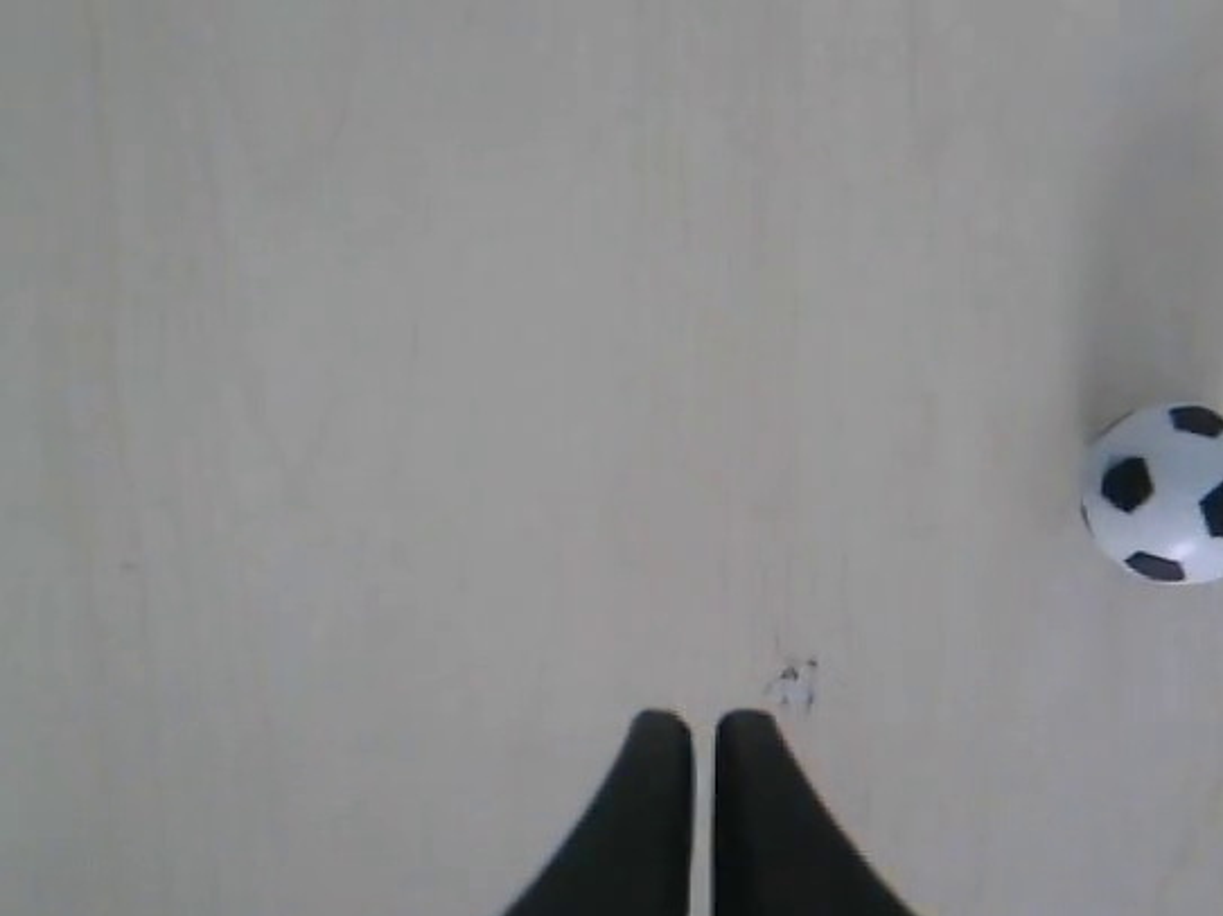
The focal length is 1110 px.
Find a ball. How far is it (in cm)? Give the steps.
Position in the image: (1178, 492)
Edges: (1182, 402), (1182, 583)
Span in the image = 583 - 402 = 181 px
Real span ≈ 3.3 cm
Distance = focal length * real span / span in the image = 1110 * 3.3 / 181 = 20.2 cm
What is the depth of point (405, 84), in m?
0.216
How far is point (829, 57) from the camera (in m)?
0.222
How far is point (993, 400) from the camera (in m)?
0.230
